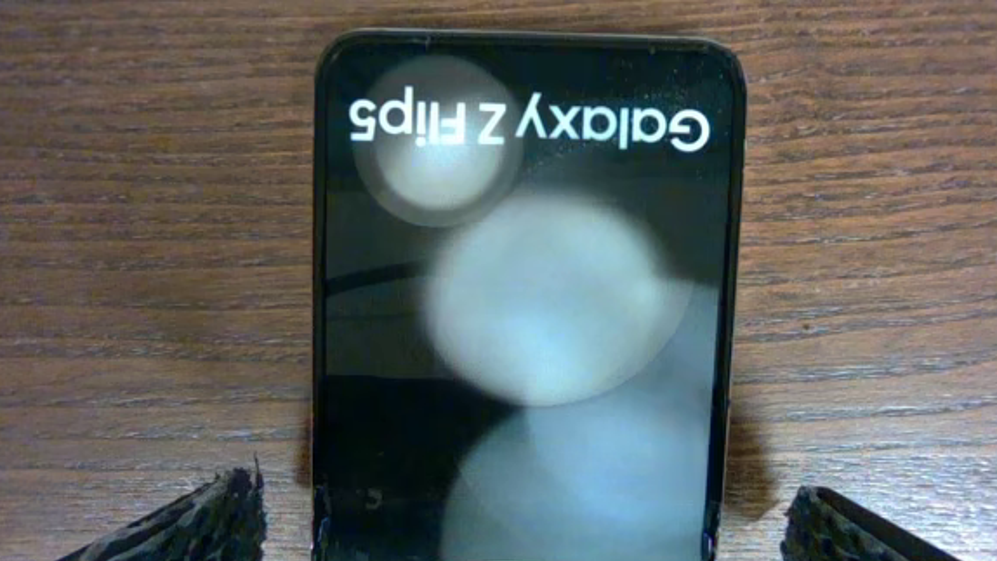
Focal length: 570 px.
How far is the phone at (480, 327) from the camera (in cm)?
10.3
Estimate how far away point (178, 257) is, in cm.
10.8
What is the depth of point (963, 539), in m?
0.109
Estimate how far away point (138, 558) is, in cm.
6.6
